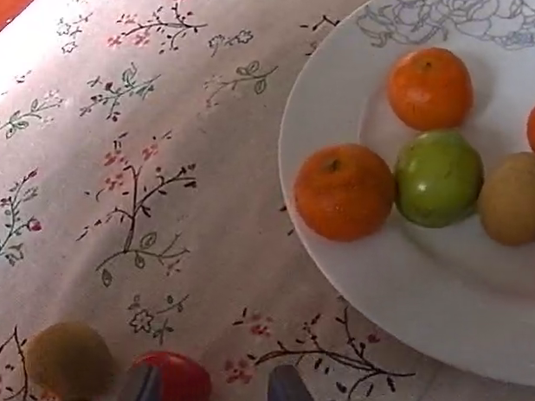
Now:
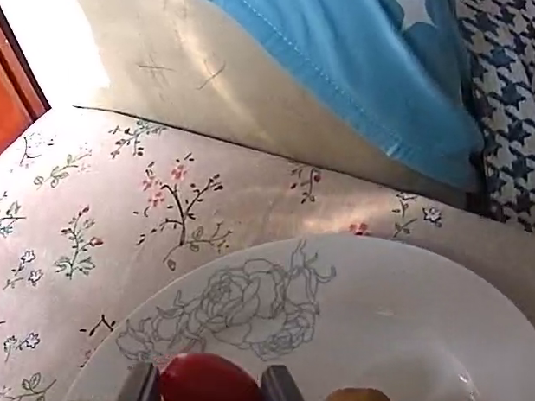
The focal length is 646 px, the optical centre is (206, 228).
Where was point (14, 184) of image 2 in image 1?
out of view
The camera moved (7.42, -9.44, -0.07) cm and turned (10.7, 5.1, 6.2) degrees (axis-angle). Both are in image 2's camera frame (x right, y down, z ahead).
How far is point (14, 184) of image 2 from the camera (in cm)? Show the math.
In image 1: out of view, so can't triangulate
Depth ≈ 43.1 cm
